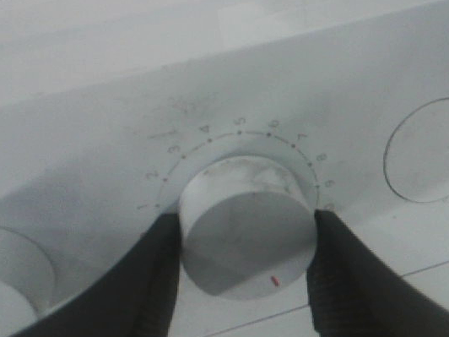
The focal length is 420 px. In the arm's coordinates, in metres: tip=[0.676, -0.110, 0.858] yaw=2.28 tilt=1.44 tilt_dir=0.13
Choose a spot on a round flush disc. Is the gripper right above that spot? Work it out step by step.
Round flush disc: at (437, 149)
Going straight down, the gripper lands at: (242, 246)
Error right in the image: about -0.015 m (as if seen from straight overhead; perspective puts the point's pixel right of the landing spot)
Error up in the image: about -0.002 m
Image right, in the arm's axes = (cos(yaw), sin(yaw)) = (cos(2.28), sin(2.28)) = (-0.651, 0.759)
Image up, in the arm's axes = (-sin(yaw), cos(yaw)) = (-0.759, -0.651)
Move = error right * image right + error up * image up = -0.015 * (-0.651, 0.759) + (-0.002) * (-0.759, -0.651) = (0.011, -0.010) m
Target = tip + move = (0.676, -0.110) + (0.011, -0.010) = (0.687, -0.120) m
Distance to move = sqrt(0.011^2 + (-0.010)^2) = 0.015 m
Lined up (within 0.02 m)? 0.015 < 0.02, so yes
